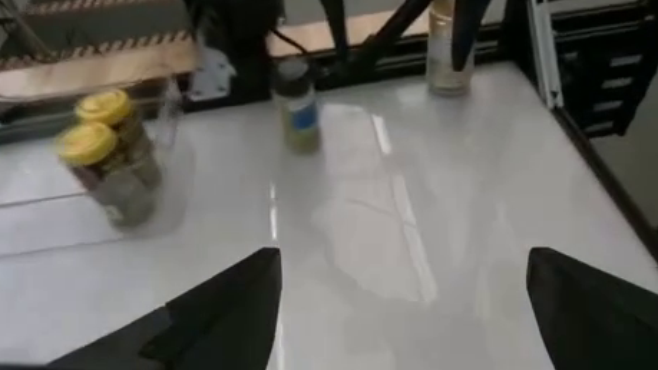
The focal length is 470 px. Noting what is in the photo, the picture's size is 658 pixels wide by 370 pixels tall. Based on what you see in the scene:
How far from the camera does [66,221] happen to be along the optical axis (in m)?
0.527

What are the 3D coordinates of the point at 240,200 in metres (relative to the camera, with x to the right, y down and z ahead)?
(-0.096, 0.016, 0.519)

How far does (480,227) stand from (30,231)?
478 mm

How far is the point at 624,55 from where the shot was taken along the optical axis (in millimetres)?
639

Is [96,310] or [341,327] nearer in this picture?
[341,327]

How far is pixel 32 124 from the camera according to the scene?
2.075ft

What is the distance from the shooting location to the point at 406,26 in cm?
57.6

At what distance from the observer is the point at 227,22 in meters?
0.534

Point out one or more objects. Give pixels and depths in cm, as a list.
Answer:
- small pale-lidded jar [297, 101]: 50.0 cm

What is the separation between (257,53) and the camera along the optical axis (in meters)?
0.594

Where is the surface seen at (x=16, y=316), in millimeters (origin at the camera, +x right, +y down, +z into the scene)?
(-292, 123, 454)

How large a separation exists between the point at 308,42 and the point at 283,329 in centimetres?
44.9

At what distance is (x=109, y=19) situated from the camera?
8.252 ft

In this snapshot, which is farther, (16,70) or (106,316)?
(16,70)

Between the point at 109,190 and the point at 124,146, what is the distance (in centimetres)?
4.4

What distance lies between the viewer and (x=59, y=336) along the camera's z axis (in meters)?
0.434

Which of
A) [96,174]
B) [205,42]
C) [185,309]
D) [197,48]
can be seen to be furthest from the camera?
[197,48]

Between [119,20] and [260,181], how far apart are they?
7.747 ft
